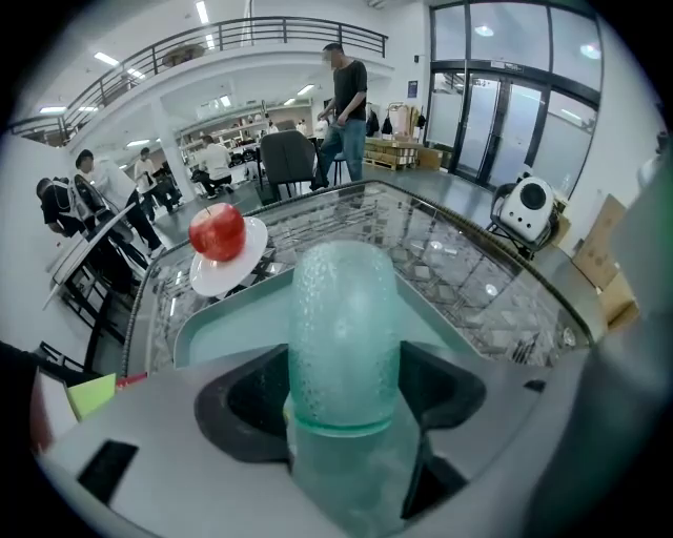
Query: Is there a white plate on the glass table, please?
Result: Yes, there is a white plate on the glass table.
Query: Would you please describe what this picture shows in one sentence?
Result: A fisheye view from a gripper shows a translucent teal object between its jaws, above a glass table with a tray and a red apple on a plate, with people and furniture in a large bright room behind.
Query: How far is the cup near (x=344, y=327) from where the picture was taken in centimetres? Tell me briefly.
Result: 7 cm, roughly.
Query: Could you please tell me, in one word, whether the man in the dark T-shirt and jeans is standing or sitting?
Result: Standing
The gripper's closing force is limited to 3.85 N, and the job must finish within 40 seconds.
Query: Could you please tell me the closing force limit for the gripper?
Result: The gripper's closing force is limited to 3.85 N.
